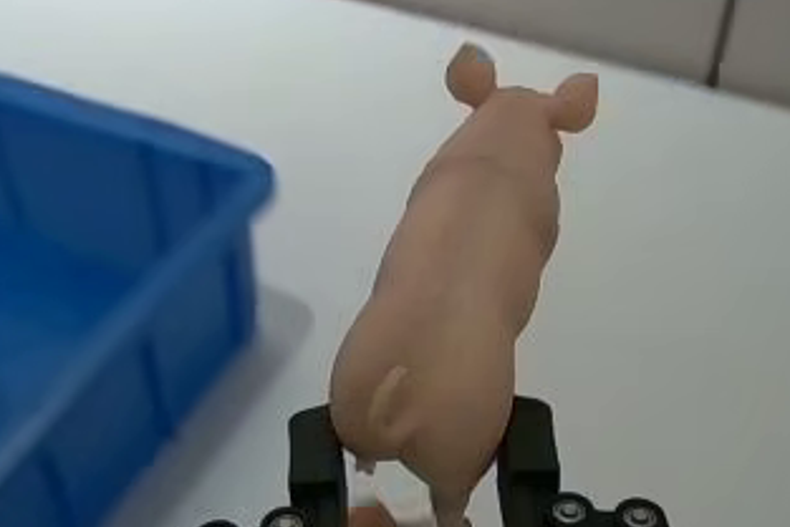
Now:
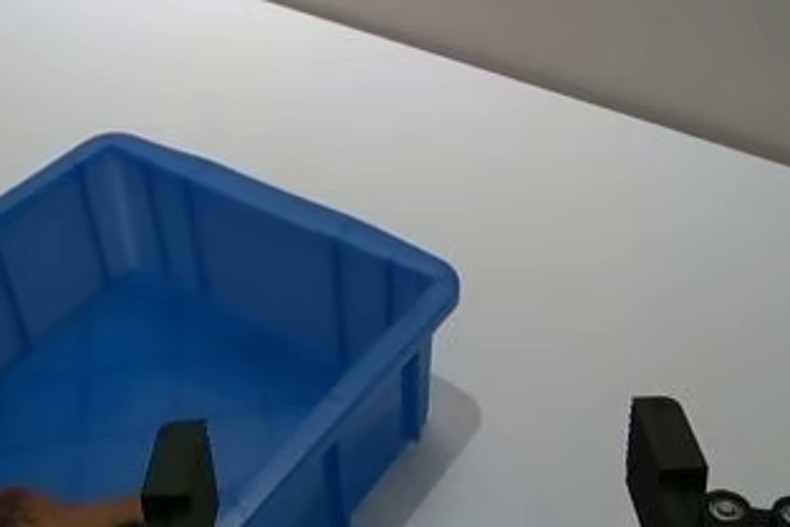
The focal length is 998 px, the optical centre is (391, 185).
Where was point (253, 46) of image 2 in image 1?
out of view
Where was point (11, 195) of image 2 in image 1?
out of view
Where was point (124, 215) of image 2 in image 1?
out of view
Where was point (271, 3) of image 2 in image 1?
out of view
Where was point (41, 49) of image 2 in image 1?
out of view
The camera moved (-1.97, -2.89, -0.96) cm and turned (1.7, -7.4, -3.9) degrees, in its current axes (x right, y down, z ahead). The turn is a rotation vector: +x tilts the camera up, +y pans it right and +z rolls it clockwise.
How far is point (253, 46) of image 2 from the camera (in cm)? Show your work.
Same point in image 1: out of view, so can't triangulate
Depth by eye ≈ 62.9 cm
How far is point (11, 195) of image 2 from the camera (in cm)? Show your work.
Same point in image 1: out of view, so can't triangulate
Depth by eye ≈ 39.0 cm
